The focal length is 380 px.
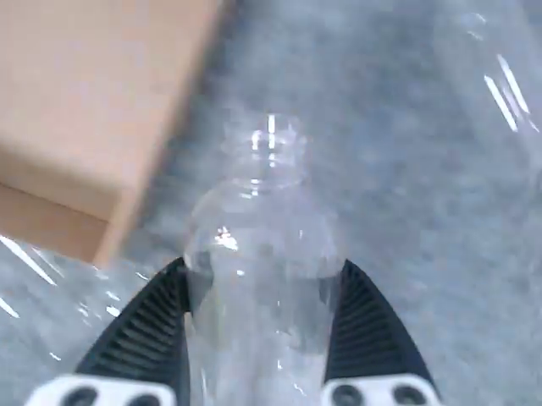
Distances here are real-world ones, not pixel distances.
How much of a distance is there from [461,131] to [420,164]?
0.031 m

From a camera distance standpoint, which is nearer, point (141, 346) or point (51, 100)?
point (141, 346)

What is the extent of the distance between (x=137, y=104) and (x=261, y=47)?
0.078 meters

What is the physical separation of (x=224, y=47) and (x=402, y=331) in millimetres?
178

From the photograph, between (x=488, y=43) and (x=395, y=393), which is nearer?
(x=395, y=393)

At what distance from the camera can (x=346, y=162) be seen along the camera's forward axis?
9.14 inches

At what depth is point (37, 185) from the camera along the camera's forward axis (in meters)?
0.231

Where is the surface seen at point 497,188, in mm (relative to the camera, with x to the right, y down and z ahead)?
(138, -10, 242)

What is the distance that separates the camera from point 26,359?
0.837 feet

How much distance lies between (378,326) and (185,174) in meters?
0.163

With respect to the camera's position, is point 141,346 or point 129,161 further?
point 129,161

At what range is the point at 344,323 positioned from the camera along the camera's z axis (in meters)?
0.101

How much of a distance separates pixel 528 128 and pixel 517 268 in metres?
0.093

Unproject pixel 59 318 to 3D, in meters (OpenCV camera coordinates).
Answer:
(-0.142, 0.075, 0.250)

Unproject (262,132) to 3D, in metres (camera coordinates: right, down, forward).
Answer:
(-0.009, -0.041, 0.221)

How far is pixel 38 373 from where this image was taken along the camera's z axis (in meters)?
0.258

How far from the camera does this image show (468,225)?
0.811ft

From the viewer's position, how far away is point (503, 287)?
260mm

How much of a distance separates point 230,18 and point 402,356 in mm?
191

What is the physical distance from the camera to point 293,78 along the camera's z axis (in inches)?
8.59

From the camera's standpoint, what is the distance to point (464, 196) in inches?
9.53
